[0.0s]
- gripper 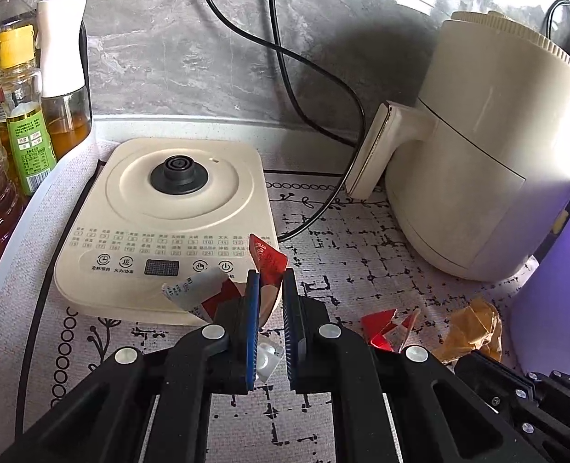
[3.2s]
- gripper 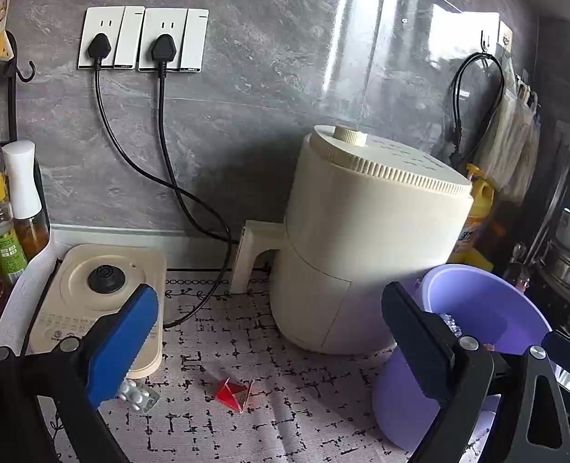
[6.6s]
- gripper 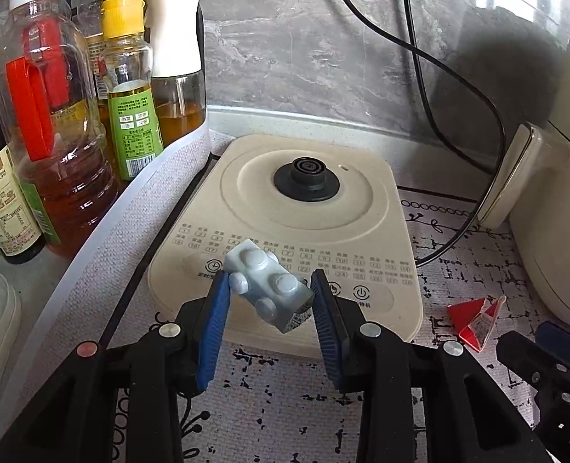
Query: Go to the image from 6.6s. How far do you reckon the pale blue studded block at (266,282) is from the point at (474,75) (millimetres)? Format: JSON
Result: {"result_mm": 312}
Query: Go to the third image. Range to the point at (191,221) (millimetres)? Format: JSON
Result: {"result_mm": 193}
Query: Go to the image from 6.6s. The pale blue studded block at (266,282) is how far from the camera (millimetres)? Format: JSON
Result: {"result_mm": 114}
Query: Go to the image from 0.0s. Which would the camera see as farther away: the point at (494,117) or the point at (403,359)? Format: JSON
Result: {"result": "point at (494,117)"}
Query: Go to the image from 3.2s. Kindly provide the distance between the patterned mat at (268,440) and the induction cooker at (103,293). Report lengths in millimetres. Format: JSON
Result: {"result_mm": 273}
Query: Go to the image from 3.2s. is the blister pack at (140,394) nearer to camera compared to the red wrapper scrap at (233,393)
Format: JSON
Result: {"result": true}
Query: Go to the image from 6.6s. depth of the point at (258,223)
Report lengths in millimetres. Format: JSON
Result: {"result_mm": 200}
